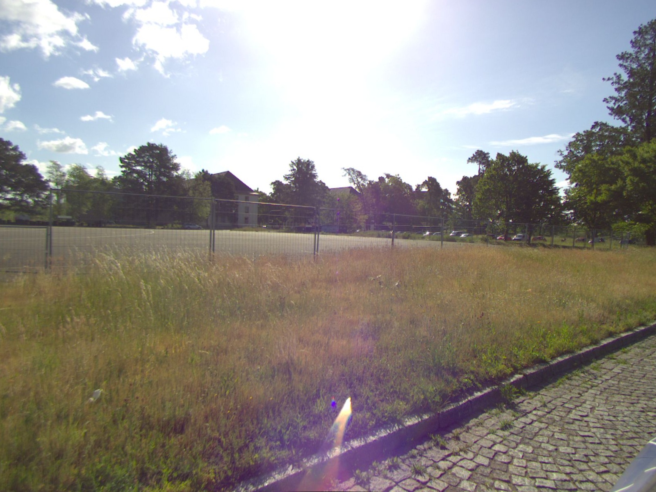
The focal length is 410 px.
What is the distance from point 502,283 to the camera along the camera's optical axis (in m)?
8.83

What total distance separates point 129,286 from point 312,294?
9.53 ft

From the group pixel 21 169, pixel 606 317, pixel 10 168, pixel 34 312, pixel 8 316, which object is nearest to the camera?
pixel 34 312

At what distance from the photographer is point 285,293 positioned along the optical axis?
7.10 metres

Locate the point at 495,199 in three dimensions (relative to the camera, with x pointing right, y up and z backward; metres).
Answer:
(21.39, 5.66, -51.47)

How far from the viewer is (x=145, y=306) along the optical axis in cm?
523

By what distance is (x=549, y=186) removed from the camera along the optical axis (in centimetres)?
4691

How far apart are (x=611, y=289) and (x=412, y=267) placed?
160 inches

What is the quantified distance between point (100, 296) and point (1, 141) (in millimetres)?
96455

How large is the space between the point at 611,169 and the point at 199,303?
48.3 m

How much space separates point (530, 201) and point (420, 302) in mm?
49343

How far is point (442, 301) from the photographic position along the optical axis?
21.1 ft

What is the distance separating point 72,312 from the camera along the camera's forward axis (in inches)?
185

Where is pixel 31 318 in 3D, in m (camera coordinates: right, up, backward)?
(-3.45, -0.81, -4.81)

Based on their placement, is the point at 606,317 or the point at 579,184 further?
the point at 579,184

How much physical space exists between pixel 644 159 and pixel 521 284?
40.3m

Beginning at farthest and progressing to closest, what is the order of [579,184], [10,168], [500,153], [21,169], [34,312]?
[21,169]
[10,168]
[500,153]
[579,184]
[34,312]

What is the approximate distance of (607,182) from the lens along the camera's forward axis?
41.1 meters

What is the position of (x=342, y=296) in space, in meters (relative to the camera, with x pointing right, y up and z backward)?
(0.26, -0.83, -7.07)

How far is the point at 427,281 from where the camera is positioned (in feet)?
25.1

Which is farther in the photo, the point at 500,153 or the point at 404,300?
the point at 500,153

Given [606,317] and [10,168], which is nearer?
[606,317]

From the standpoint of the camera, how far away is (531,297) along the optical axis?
746cm
